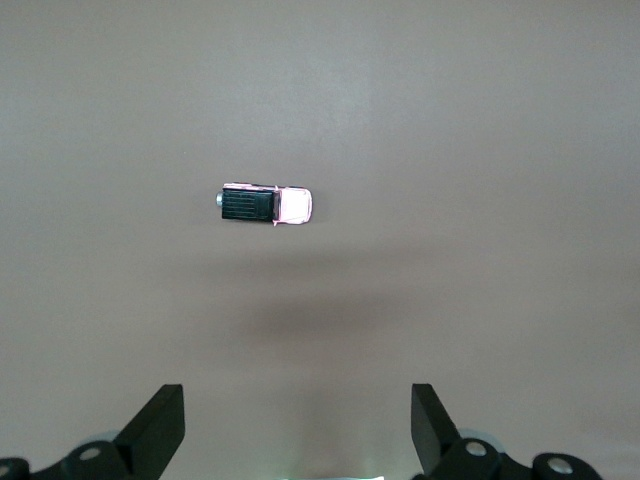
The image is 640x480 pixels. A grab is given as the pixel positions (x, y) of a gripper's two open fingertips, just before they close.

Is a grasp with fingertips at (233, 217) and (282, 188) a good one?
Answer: No

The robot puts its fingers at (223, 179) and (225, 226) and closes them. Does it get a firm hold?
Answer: No

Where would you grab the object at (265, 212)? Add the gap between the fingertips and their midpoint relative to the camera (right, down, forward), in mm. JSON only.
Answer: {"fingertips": [[265, 227], [267, 179]], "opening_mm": 69, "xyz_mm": [-81, -58, 554]}

